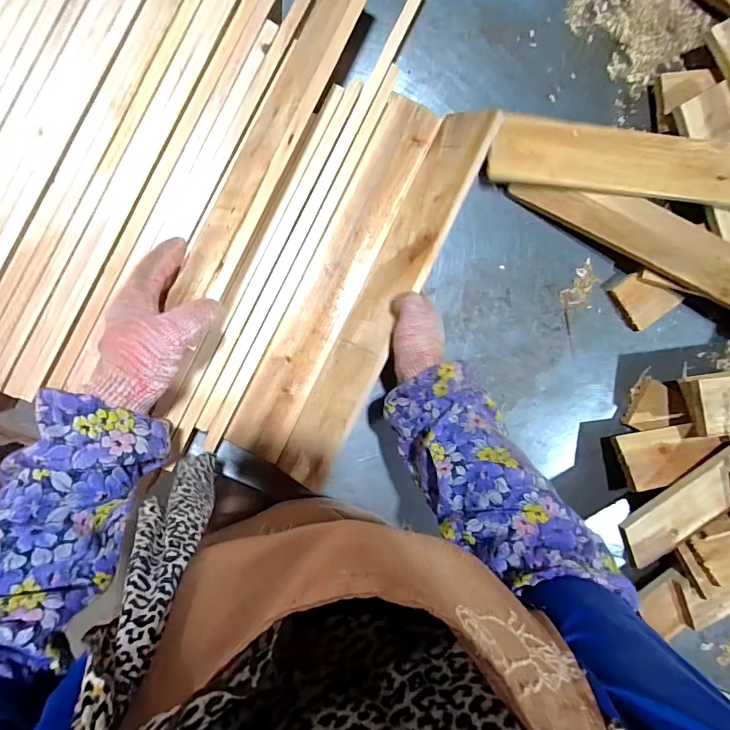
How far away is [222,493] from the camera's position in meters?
0.632

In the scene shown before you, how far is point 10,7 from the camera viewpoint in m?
0.418

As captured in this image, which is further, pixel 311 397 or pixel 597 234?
pixel 597 234

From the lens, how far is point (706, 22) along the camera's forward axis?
25.12 inches

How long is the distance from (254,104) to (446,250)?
0.977ft

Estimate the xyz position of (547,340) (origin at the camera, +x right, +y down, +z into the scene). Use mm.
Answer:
(276, -36, 640)

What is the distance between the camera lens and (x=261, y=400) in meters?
0.543

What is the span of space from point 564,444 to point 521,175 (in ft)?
1.301

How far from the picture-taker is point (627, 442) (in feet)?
2.033

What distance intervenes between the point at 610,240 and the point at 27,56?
2.406 feet

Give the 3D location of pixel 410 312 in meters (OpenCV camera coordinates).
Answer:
(0.051, -0.060, 0.481)

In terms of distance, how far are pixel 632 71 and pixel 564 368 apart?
1.471 feet

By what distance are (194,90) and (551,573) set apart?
1.864 ft

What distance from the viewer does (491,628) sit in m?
0.224

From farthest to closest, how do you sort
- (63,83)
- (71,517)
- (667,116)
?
(667,116), (63,83), (71,517)

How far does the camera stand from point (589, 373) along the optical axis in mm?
665

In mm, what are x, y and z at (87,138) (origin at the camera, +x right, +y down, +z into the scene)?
(-286, -234, 438)

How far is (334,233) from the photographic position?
0.548m

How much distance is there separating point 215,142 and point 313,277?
0.182 meters

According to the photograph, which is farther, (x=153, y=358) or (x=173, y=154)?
(x=173, y=154)

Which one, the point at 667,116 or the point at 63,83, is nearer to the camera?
the point at 63,83

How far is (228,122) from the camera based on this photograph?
0.463m

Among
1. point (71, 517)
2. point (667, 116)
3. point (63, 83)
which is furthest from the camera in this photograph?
point (667, 116)
